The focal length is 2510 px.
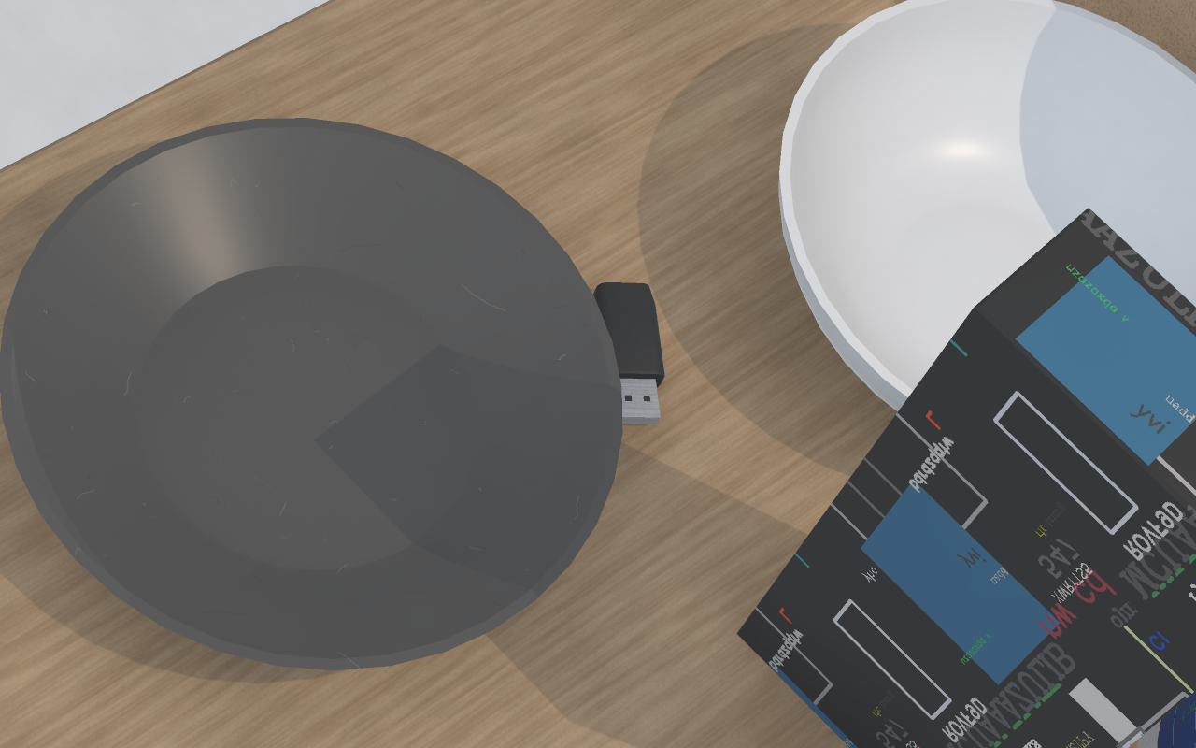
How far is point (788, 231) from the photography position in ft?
2.229

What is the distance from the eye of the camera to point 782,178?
687 millimetres

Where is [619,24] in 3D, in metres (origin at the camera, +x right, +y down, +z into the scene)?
(0.007, -0.105, 0.758)

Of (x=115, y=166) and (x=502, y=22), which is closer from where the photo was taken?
(x=115, y=166)

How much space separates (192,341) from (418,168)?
7.9 cm

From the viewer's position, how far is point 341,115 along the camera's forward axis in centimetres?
71.8

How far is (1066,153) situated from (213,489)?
11.12 inches

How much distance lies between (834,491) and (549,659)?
0.327 ft

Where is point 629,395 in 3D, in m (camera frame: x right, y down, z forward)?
(0.009, 0.006, 0.688)

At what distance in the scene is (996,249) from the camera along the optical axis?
0.746 m

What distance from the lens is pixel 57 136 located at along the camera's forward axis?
1.433 meters

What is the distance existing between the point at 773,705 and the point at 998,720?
3.05 inches

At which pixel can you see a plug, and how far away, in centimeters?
(634, 347), 69.2 centimeters

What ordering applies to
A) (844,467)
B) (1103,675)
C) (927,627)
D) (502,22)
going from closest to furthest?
(1103,675) → (927,627) → (844,467) → (502,22)

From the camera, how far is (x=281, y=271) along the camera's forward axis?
0.684 metres

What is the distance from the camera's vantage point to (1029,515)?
547 millimetres

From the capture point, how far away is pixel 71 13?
4.842 feet

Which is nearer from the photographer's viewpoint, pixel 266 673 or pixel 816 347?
pixel 266 673
